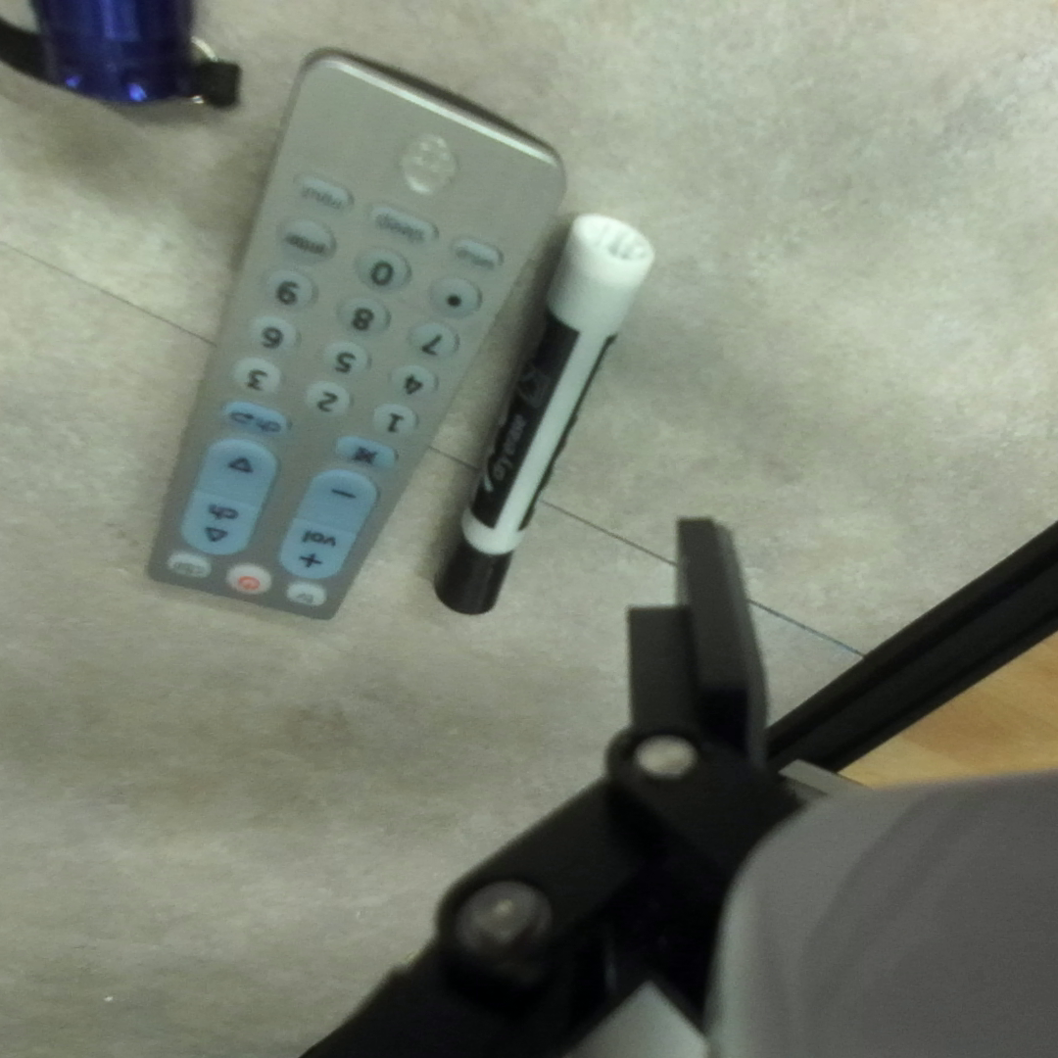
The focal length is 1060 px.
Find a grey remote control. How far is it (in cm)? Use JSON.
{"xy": [411, 189], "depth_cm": 18.9}
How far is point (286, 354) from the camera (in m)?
0.22
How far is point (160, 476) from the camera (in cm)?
26.9
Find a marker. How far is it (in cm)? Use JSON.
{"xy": [607, 255], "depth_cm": 21.6}
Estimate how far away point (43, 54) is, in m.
0.19
